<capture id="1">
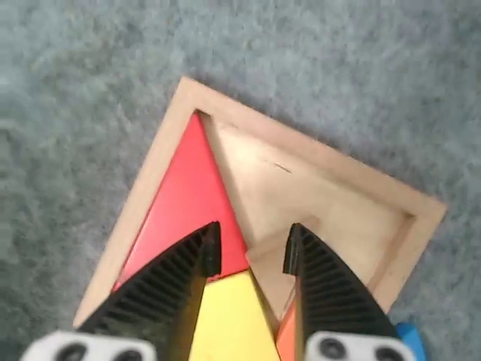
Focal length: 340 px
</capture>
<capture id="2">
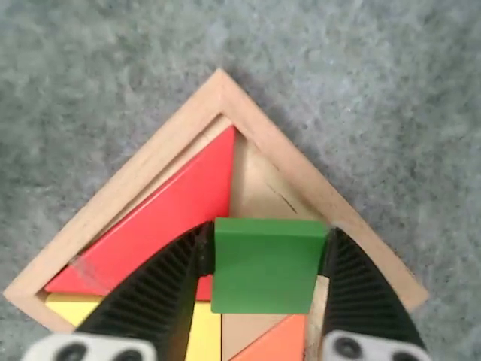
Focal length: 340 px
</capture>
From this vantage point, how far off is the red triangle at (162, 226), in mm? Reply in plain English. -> It's about 126 mm away.
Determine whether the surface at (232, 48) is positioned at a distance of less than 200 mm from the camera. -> yes
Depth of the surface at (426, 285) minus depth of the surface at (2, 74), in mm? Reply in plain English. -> 32 mm behind.
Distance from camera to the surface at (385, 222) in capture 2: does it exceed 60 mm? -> yes
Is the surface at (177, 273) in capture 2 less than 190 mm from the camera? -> yes
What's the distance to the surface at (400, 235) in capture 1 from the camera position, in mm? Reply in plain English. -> Depth: 149 mm.
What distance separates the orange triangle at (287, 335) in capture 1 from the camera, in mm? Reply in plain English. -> Estimated at 151 mm.
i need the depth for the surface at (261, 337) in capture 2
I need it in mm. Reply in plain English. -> Its depth is about 142 mm.
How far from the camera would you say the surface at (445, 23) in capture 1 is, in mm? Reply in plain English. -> Roughly 144 mm.
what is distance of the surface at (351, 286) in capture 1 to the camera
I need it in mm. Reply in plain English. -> 96 mm or so.
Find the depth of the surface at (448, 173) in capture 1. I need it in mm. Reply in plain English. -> I'd estimate 151 mm.
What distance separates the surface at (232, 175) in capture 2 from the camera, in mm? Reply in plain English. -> Its depth is about 127 mm.
